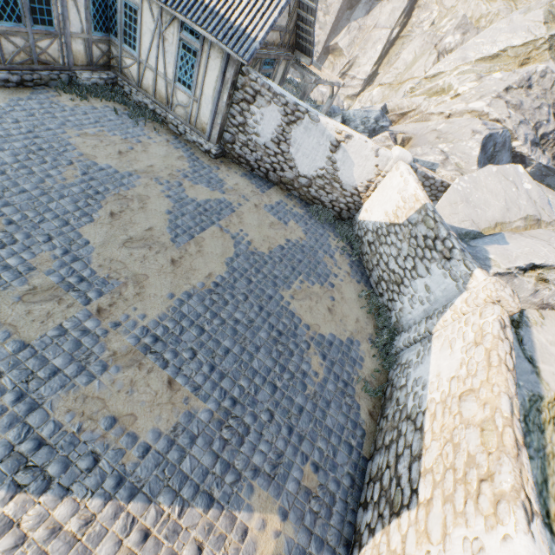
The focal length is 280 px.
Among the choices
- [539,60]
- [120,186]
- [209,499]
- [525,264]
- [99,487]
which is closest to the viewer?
[99,487]

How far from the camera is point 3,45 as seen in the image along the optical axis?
784cm

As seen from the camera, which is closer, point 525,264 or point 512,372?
point 512,372

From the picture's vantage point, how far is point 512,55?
20156 mm

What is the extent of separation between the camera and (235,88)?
30.3 feet

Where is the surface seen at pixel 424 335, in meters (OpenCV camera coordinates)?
(3.72, 1.46, 7.02)

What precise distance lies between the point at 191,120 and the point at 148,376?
9.18 meters

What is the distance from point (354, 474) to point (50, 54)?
47.5ft

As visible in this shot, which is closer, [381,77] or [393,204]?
[393,204]

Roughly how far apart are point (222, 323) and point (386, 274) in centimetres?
566

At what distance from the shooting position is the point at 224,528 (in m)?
4.27

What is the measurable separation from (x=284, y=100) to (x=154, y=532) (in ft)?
35.8

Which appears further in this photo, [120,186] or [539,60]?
[539,60]

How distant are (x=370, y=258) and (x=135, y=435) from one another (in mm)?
8451

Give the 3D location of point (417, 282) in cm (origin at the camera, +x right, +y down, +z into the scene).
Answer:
(402, 14, 797)

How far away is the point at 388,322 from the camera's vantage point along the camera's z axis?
8484 millimetres

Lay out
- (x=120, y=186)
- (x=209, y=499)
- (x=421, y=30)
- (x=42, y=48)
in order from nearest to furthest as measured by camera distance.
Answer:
(x=209, y=499) → (x=120, y=186) → (x=42, y=48) → (x=421, y=30)

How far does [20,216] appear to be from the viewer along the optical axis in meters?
6.03

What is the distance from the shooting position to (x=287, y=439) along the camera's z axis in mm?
5430

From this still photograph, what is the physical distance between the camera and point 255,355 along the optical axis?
6.24 meters

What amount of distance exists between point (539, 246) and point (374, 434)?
671 cm

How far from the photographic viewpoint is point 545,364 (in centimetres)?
601

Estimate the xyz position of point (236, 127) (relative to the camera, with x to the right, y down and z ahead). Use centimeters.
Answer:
(-149, -539, 1001)
